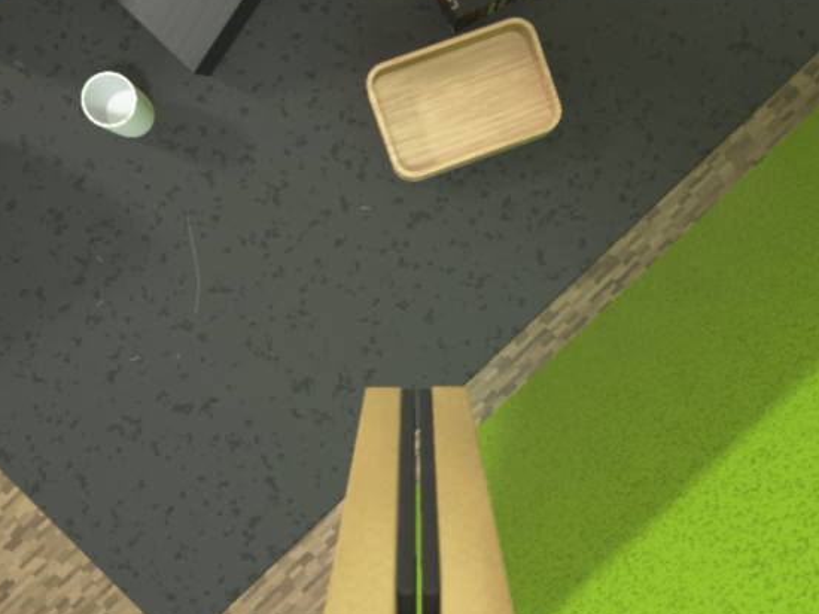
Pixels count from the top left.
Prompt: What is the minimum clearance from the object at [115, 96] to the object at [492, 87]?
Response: about 0.133 meters

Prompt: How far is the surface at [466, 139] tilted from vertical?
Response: about 90 degrees

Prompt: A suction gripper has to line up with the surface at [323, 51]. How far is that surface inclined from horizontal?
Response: about 0 degrees

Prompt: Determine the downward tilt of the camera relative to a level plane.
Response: about 88 degrees

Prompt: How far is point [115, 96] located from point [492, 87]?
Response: about 0.234 meters

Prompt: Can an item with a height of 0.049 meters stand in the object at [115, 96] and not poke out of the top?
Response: no

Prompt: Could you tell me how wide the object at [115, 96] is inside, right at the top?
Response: about 0.029 meters

